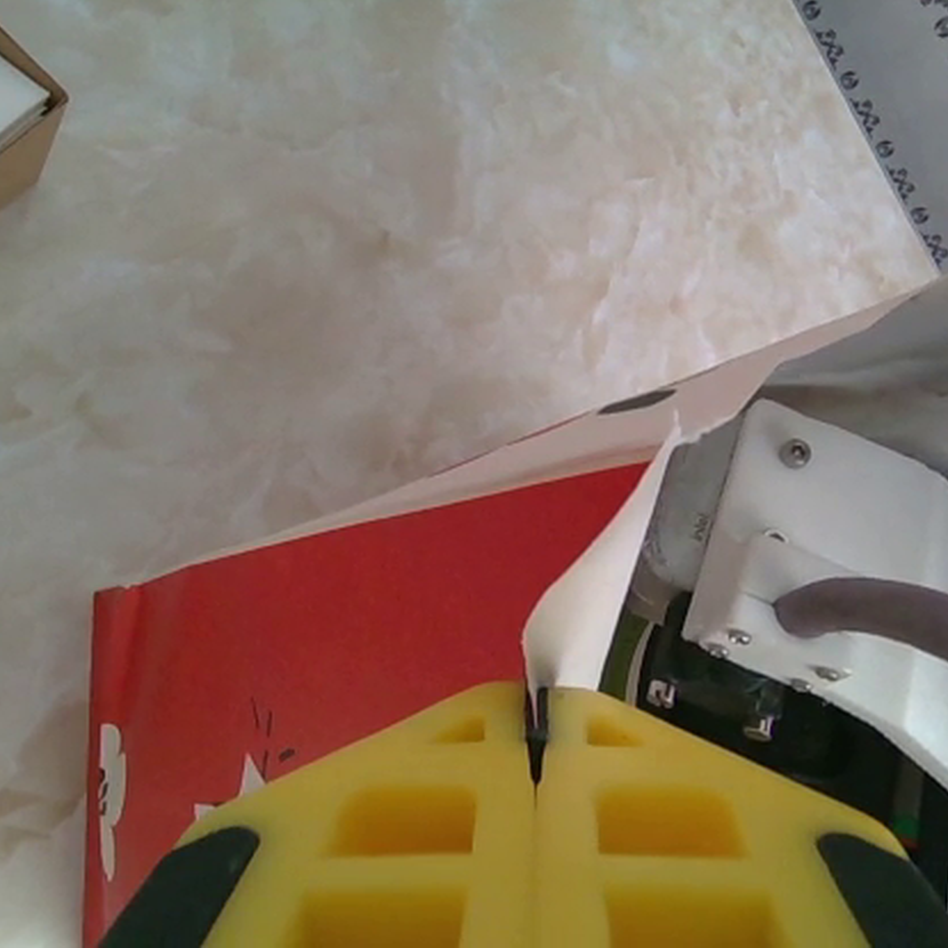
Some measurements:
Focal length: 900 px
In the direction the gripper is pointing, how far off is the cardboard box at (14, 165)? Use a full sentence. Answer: To be level with the cardboard box at (14, 165), the gripper must still advance 200 mm.
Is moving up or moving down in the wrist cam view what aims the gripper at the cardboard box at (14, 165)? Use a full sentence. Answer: In the camera picture, the vertical way to aim at the cardboard box at (14, 165) is up.
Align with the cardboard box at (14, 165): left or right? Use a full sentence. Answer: In this image, the cardboard box at (14, 165) sits on the gripper's left.
